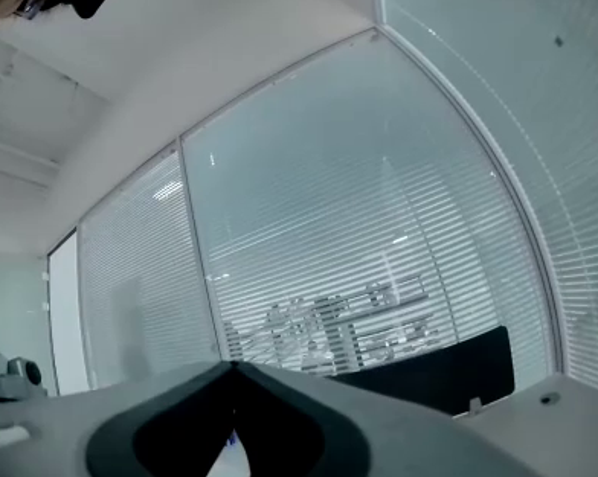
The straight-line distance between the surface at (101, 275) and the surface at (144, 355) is 63.6 centimeters.
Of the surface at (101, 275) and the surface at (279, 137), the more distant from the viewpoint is the surface at (101, 275).
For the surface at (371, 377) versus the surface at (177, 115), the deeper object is the surface at (177, 115).
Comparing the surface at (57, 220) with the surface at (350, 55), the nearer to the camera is the surface at (350, 55).
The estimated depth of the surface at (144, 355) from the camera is 91.4 centimeters.
